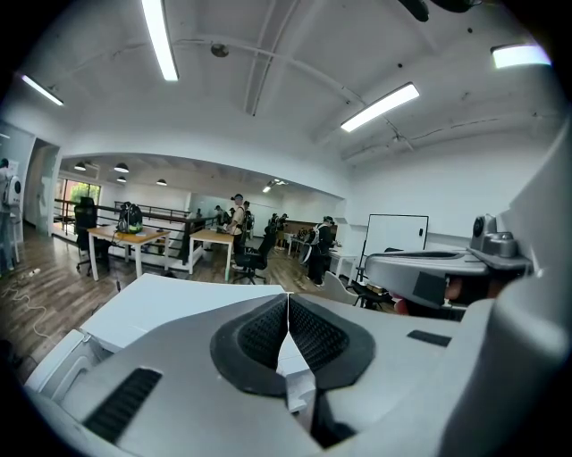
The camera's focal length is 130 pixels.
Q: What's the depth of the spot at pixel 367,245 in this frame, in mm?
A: 2666 mm.
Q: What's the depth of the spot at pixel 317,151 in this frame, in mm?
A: 3036 mm.
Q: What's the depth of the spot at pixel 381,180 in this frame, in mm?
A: 2651 mm.
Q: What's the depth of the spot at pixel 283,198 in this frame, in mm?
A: 5286 mm.
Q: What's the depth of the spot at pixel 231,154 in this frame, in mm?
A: 2362 mm.
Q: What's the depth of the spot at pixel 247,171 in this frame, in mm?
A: 2605 mm.
